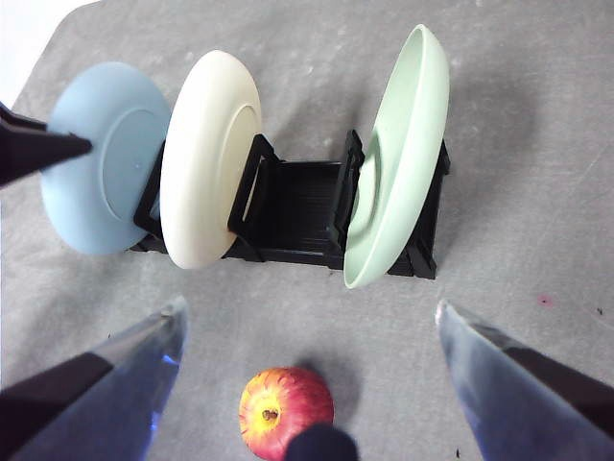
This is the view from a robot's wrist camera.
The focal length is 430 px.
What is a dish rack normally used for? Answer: Holding dishes upright to dry or store.
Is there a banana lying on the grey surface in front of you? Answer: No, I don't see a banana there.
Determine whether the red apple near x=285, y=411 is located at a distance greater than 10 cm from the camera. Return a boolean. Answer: True
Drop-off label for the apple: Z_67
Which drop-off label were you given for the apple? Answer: The drop-off label for the apple is Z_67.
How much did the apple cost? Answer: I can't tell from the photo.
